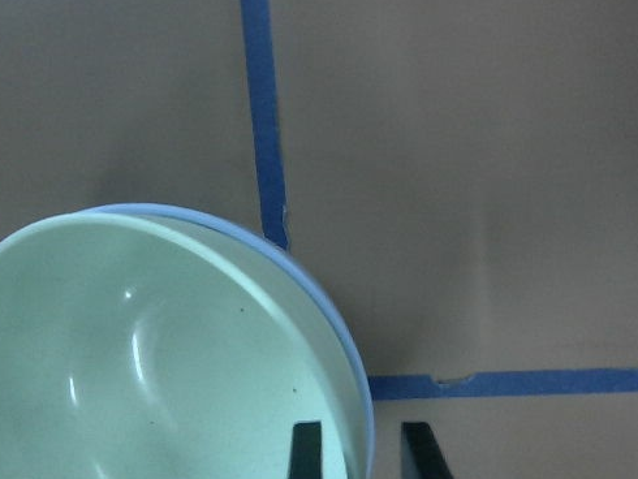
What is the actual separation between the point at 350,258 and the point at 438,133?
5.5 centimetres

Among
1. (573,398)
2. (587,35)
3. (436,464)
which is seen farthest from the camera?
(573,398)

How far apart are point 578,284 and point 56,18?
0.212m

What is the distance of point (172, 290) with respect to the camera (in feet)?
0.717

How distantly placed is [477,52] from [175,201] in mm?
120

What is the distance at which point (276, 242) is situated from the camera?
8.91 inches

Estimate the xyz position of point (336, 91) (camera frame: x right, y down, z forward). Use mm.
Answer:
(6, -52, 214)

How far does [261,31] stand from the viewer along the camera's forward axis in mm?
214

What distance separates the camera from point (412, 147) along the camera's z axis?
0.214 m

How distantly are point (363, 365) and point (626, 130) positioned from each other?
0.124m

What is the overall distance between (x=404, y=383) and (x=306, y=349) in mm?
84

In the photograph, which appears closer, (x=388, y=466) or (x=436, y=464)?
(x=436, y=464)

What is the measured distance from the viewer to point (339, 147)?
21.8 cm

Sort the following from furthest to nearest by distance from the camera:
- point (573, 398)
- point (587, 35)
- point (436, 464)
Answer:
point (573, 398), point (587, 35), point (436, 464)

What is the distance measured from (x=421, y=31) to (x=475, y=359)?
11.9cm

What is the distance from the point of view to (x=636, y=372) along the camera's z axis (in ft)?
0.718

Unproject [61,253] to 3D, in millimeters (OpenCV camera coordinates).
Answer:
(-78, 4, 183)

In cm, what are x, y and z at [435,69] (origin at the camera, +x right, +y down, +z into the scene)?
(4.0, -5.8, 20.8)

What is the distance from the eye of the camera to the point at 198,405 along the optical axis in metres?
0.229

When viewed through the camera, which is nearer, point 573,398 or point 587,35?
point 587,35

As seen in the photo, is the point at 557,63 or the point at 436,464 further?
the point at 557,63

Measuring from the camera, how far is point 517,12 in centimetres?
20.2

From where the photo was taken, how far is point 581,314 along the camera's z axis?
0.217 m
